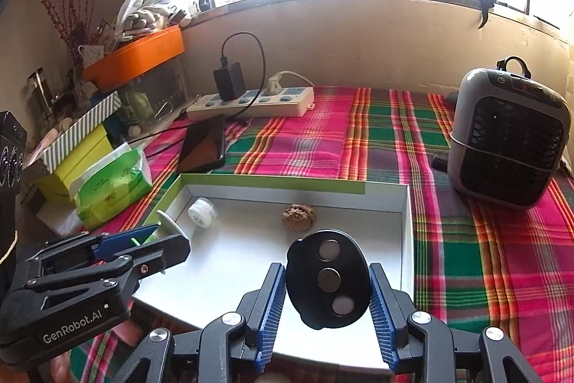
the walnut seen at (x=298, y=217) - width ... 28 millimetres
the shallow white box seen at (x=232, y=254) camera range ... 212 millimetres
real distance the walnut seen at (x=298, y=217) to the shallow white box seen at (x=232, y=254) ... 69 millimetres
